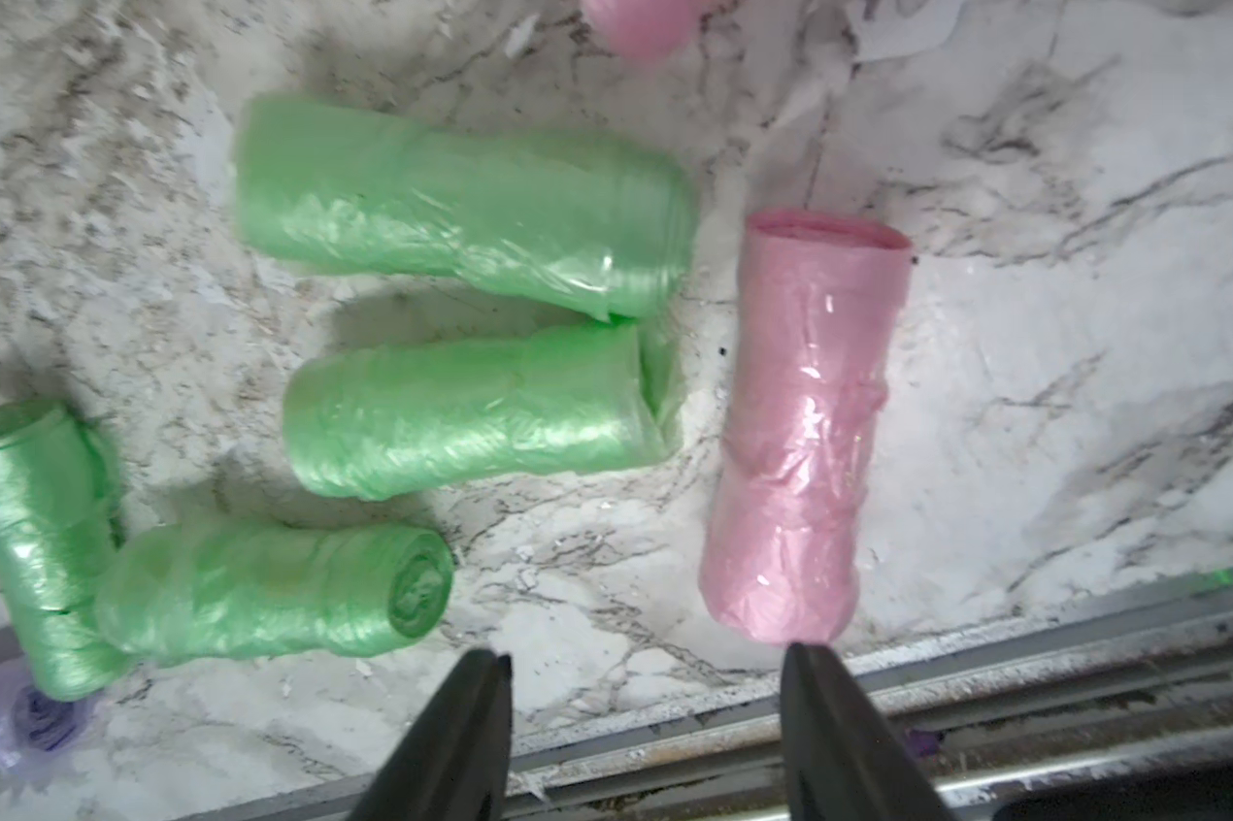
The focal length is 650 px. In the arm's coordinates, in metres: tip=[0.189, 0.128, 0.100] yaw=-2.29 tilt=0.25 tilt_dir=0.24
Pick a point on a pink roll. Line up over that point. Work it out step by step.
Pink roll: pixel (803, 428)
Spot straight below the gripper: (704, 399)
Gap right in the image ≈ 0.026 m
Gap up in the image ≈ 0.012 m, ignoring height (the point only appears below the landing spot because of the viewpoint)
Image right, in the arm's axes = (cos(yaw), sin(yaw)) = (cos(-2.29), sin(-2.29)) = (-0.659, -0.752)
Image up, in the arm's axes = (-sin(yaw), cos(yaw)) = (0.752, -0.659)
Move = gap right · image right + gap up · image up = 0.026 · (-0.659, -0.752) + 0.012 · (0.752, -0.659) = (-0.008, -0.027) m
New position = tip + move = (0.189, 0.128) + (-0.008, -0.027) = (0.181, 0.101) m
Distance to move = √((-0.008)² + (-0.027)²) = 0.028 m
Already lined up (within 0.02 m)? 0.028 ≥ 0.02, so no
